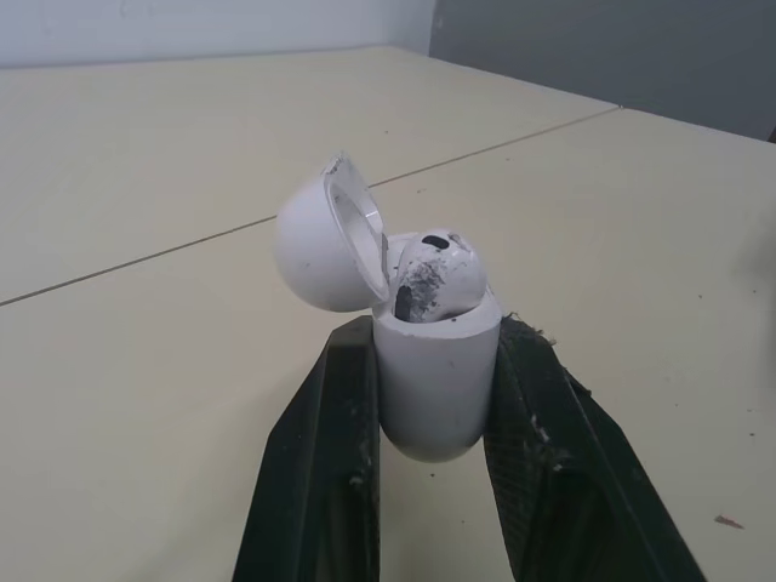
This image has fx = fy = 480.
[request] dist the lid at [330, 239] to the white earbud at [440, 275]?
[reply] 1.7 centimetres
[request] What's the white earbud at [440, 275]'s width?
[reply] 1.4 centimetres
